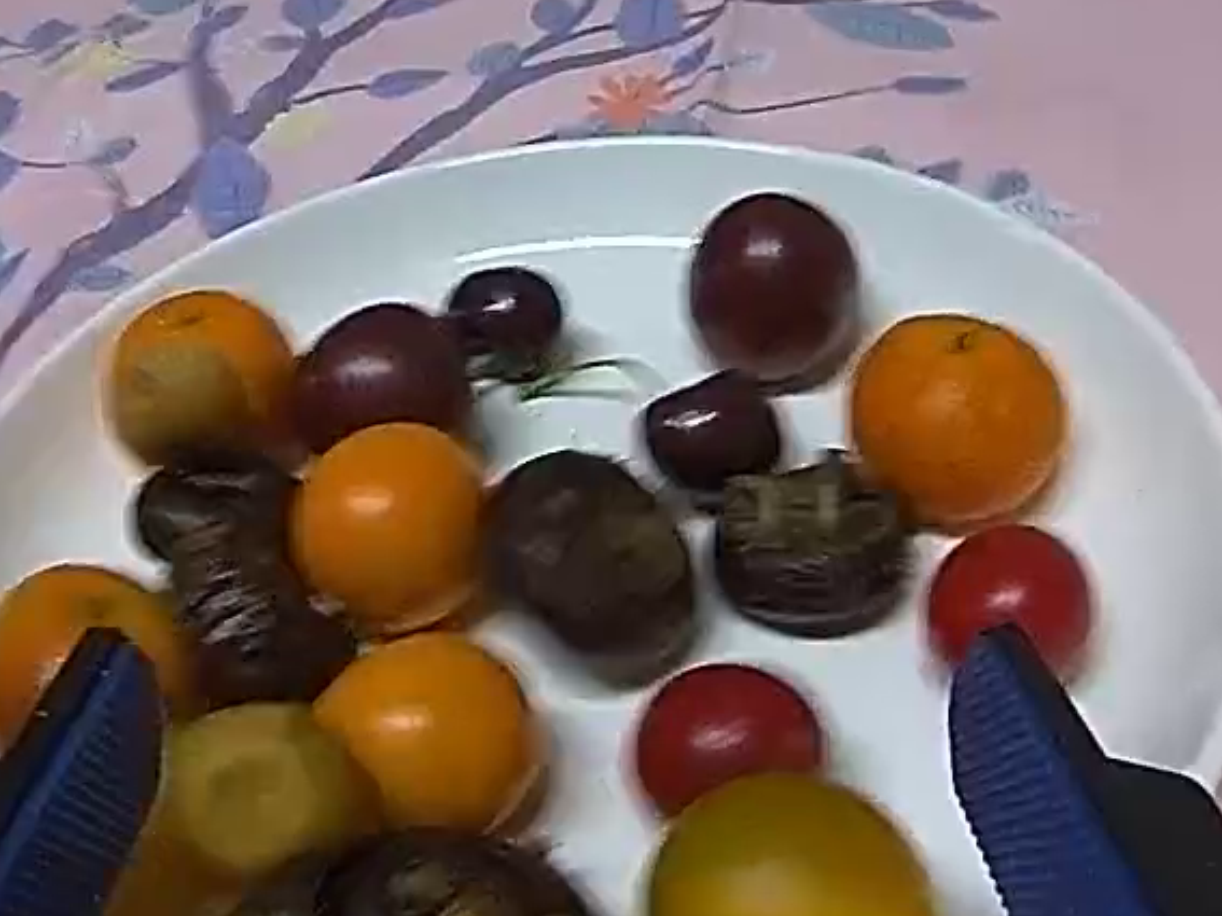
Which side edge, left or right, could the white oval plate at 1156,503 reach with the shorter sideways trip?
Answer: right
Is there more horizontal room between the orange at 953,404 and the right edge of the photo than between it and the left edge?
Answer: no
